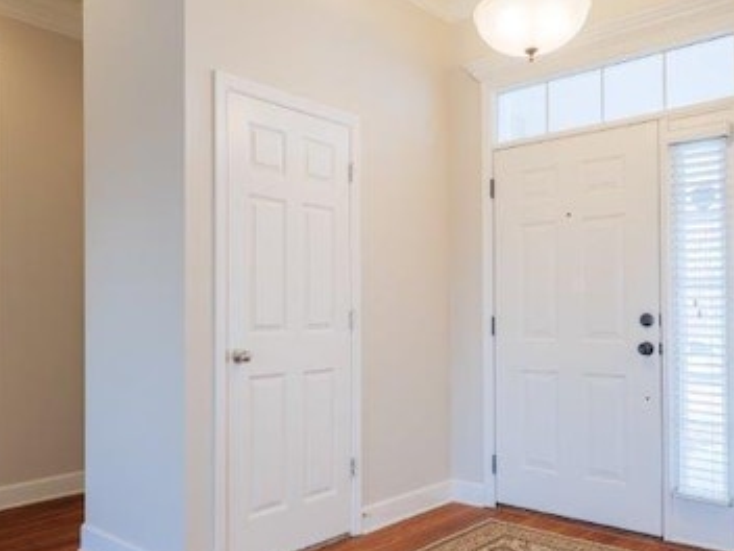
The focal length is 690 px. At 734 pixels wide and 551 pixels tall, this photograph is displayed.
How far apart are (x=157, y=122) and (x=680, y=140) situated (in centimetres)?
244

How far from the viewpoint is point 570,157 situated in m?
3.73

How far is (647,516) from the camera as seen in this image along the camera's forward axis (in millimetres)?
3405

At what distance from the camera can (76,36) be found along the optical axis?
14.8 feet

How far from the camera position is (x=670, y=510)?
3333 mm

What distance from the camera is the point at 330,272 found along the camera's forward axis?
3430mm

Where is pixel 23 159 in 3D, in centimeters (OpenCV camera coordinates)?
(-211, -70, 424)

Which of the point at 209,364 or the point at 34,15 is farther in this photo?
the point at 34,15

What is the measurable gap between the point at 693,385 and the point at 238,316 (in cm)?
218

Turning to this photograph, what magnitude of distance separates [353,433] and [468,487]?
39.0 inches

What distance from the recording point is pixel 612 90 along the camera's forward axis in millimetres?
3647

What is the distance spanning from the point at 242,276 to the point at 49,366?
2016 millimetres

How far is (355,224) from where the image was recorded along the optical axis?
3.58 m

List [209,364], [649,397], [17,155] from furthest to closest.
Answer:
[17,155] > [649,397] > [209,364]

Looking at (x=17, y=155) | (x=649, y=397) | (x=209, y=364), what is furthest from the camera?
(x=17, y=155)

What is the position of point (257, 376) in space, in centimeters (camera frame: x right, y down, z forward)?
(-49, 46, 306)

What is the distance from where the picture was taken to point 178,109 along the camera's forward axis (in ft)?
9.41

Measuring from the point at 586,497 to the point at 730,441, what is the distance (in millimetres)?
791

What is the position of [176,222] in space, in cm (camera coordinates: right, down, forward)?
(-79, -22, 284)

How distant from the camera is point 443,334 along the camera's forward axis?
4169 mm

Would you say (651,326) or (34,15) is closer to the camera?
(651,326)

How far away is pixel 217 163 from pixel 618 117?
2056 millimetres

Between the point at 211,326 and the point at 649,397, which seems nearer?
the point at 211,326
